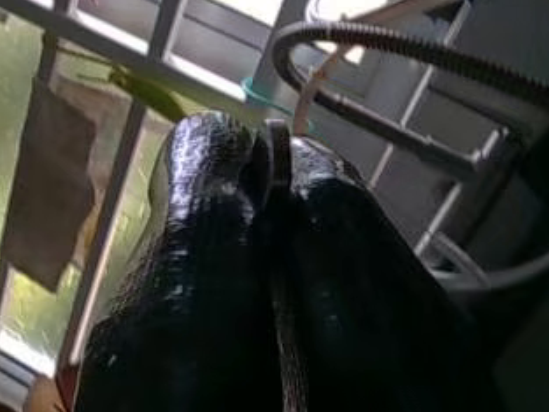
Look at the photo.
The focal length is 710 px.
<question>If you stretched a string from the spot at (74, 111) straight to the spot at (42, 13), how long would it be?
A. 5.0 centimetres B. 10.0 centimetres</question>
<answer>B</answer>
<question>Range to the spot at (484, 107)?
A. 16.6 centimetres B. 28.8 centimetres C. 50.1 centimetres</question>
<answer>C</answer>
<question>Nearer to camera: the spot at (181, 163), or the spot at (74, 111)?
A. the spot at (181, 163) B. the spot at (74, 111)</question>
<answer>A</answer>
